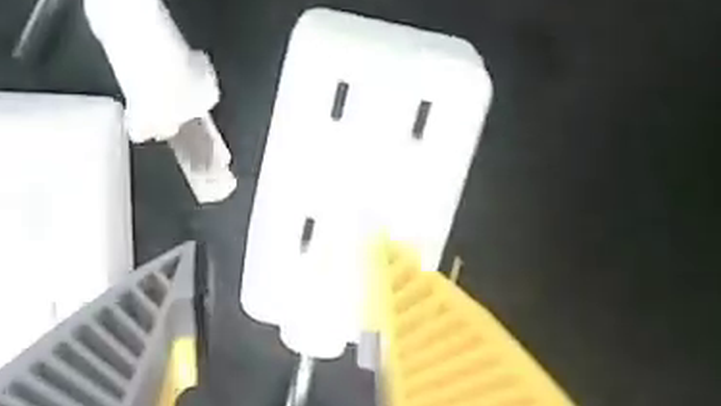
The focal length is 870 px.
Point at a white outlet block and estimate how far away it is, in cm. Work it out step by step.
Location: (379, 110)
Edge pixels: (324, 357), (399, 26)
Size in the image = √((399 − 324)² + (357 − 26)²) = 339 px
True size ≈ 5.7 cm
Distance from the camera = focal length × true size / size in the image = 870 × 5.7 / 339 = 14.6 cm
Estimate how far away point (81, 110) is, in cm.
14.1
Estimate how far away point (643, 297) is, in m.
0.154
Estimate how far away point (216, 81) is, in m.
0.152
